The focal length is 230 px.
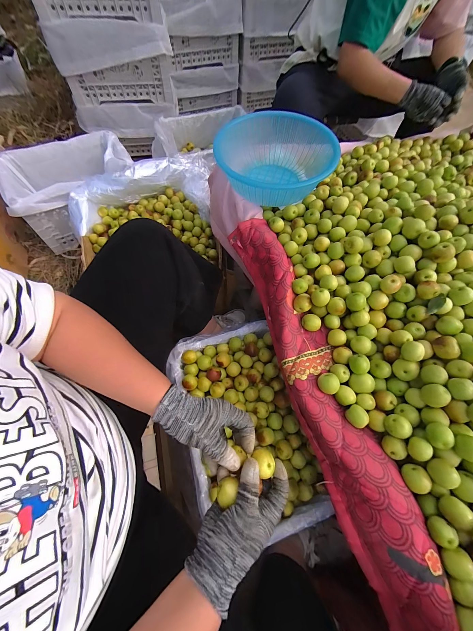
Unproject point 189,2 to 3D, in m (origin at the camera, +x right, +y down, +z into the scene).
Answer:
(-0.193, -1.276, 0.953)

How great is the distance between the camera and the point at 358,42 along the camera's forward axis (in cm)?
68.4

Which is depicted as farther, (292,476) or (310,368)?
(292,476)

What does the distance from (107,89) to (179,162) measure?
0.68 m

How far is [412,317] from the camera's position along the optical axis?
427 mm

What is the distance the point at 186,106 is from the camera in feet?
4.34

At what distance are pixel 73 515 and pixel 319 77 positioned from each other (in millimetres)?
1236

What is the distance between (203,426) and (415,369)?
34.7cm

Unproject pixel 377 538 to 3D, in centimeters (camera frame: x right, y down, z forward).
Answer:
(19.1, 30.1, 31.5)

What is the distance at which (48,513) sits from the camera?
0.17 m

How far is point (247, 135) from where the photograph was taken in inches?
24.26

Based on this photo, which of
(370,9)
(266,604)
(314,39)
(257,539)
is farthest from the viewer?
(314,39)

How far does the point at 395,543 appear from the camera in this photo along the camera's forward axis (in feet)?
0.99

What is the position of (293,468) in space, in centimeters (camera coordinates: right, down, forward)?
(11.7, 31.4, 48.1)

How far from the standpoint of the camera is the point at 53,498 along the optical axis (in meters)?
0.18

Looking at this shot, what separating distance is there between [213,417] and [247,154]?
66.4cm

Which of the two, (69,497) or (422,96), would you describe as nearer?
(69,497)

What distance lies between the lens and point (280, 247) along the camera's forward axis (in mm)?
502

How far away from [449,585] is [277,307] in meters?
0.44

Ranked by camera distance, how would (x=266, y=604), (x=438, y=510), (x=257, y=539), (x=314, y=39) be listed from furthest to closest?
(x=314, y=39), (x=266, y=604), (x=438, y=510), (x=257, y=539)

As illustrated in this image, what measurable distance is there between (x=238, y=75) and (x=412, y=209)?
1.32 meters

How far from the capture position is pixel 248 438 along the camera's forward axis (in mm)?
323

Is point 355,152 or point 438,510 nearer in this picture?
point 438,510
